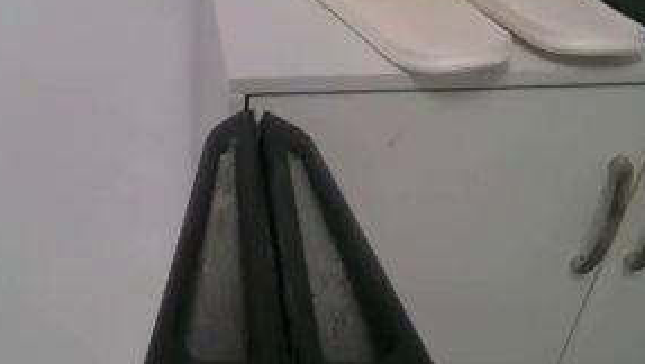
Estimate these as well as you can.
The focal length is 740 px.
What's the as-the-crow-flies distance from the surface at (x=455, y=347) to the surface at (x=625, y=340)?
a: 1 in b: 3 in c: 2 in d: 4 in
d
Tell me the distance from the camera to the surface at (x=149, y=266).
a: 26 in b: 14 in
a
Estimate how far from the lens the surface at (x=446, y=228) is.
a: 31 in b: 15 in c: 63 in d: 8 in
b
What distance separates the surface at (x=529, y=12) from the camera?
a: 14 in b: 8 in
a
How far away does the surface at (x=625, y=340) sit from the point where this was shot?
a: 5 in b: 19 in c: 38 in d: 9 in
b
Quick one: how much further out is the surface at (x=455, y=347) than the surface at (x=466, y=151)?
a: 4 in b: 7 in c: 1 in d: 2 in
a
